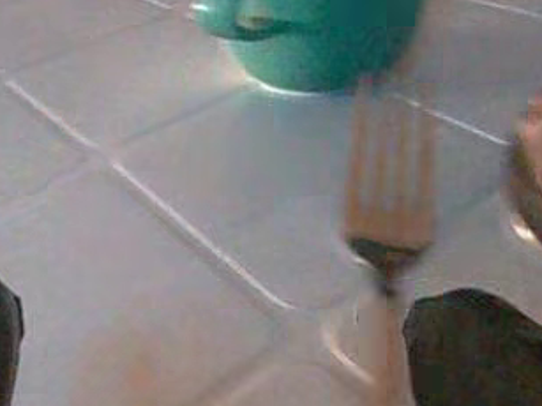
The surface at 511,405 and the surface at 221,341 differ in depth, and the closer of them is the surface at 511,405.
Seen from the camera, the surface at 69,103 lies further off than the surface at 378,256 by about 0.085 m.
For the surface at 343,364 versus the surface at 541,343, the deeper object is the surface at 343,364.
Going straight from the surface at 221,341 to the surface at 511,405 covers 0.092 m.
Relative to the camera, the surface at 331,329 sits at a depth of 0.165 m.
